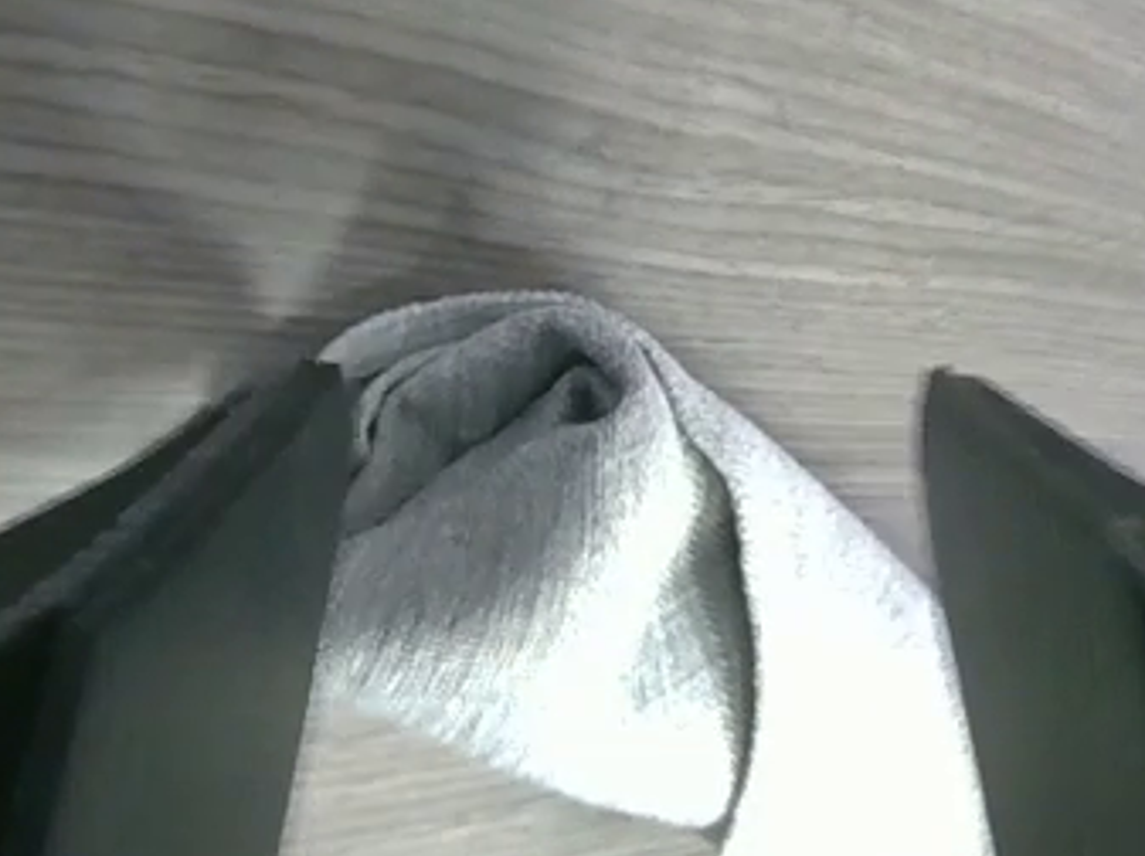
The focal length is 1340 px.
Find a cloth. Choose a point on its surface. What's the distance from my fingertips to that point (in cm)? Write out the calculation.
Where the fingertips would meet: at (632, 398), depth: about 14.9 cm
Cloth: at (603, 592), depth: about 16.2 cm
Ahead = object depth - fingertip depth = 16.2 - 14.9 = 1.3 cm
Right of the fingertips: about -0.4 cm
Down from the fingertips: about 2.5 cm
Distance = sqrt(ahead^2 + right^2 + down^2) = sqrt(1.3^2 + (-0.4)^2 + 2.5^2) = 2.8 cm
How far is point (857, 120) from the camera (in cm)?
20.5
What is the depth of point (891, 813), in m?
0.218
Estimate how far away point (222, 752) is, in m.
0.104
